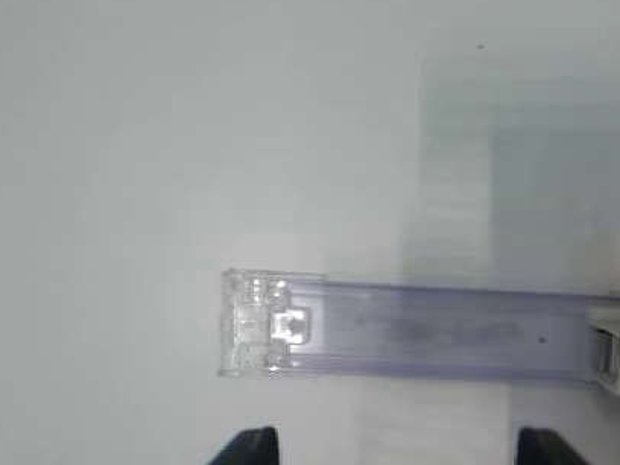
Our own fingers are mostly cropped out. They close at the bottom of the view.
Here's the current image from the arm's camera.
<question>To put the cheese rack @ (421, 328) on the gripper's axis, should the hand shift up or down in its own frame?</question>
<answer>Down.</answer>
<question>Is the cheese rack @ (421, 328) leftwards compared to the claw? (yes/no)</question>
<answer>No.</answer>
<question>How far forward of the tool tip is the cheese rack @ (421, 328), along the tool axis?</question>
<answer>15.1 centimeters.</answer>
